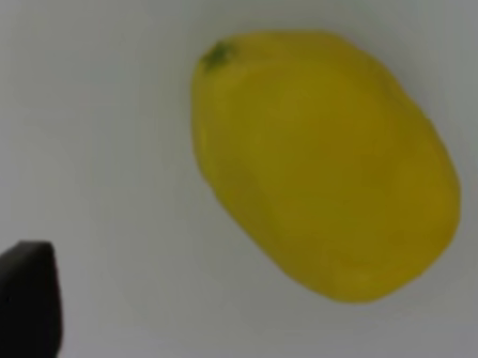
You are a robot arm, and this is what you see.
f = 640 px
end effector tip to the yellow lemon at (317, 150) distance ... 48 mm
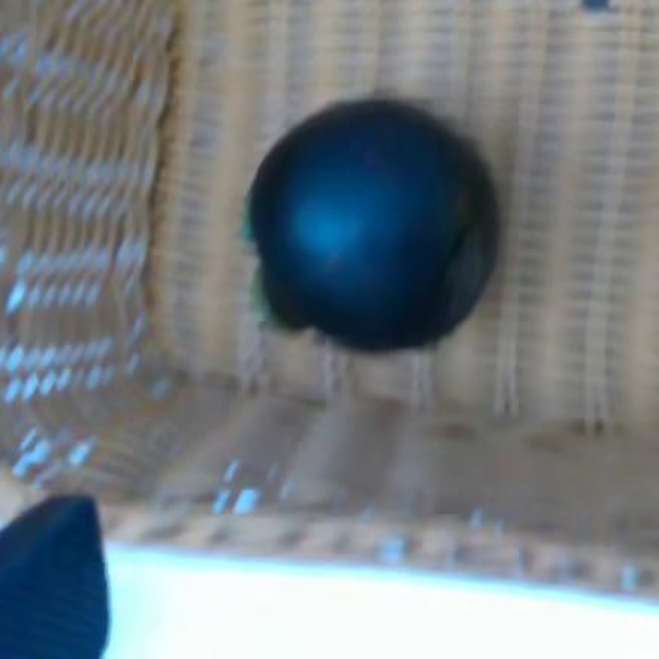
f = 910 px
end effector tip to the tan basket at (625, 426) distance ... 158 mm
